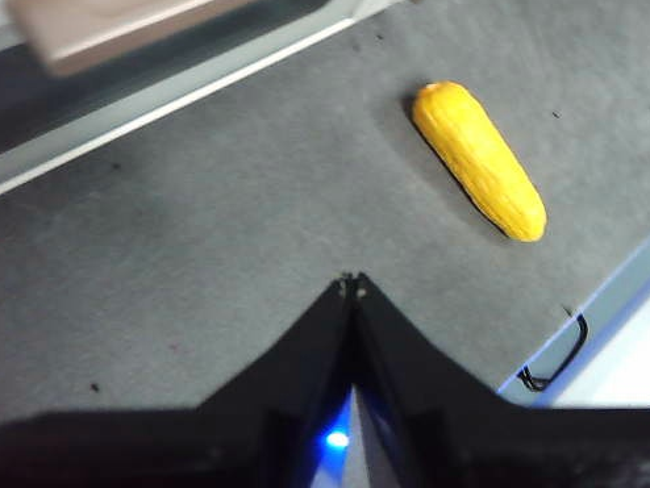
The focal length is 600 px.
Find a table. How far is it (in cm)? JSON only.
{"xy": [250, 211], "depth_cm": 37.6}
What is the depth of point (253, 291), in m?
0.36
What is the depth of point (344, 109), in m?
0.43
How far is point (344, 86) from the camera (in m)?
0.43
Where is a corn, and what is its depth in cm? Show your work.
Location: (478, 161)
Edge pixels: (426, 85), (537, 240)
Apparent size = sqrt((537 - 426)**2 + (240 - 85)**2) = 191 px
True size ~ 13.7 cm
Distance from the camera = focal length * true size / apparent size = 600 * 13.7 / 191 = 43.0 cm
